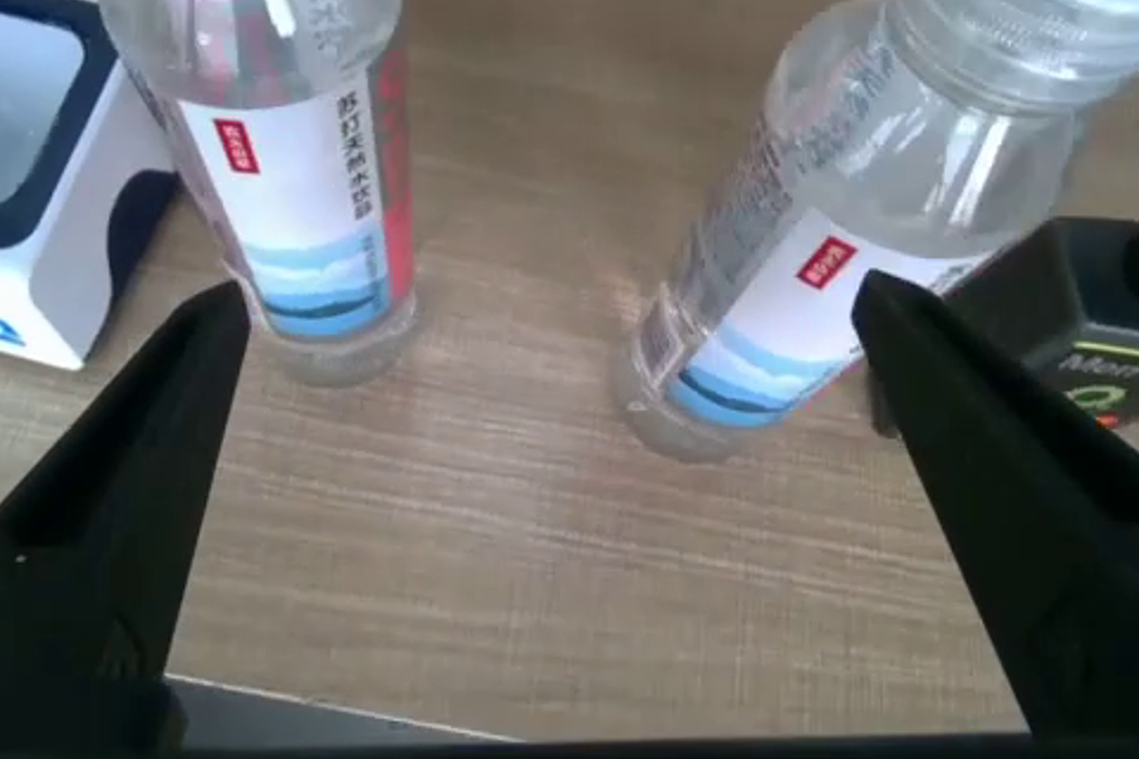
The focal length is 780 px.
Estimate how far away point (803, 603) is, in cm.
26.1
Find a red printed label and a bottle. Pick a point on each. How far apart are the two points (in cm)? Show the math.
Red printed label: at (834, 252), depth ~ 14.5 cm
Bottle: at (940, 81), depth ~ 11.7 cm
Difference across the image ~ 2.3 cm
Depth difference = 14.5 - 11.7 = 2.8 cm
Total distance = sqrt(difference across the image**2 + depth difference**2) = sqrt(2.3**2 + 2.8**2) = 3.6 cm
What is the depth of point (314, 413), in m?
0.275
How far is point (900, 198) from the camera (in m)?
0.131
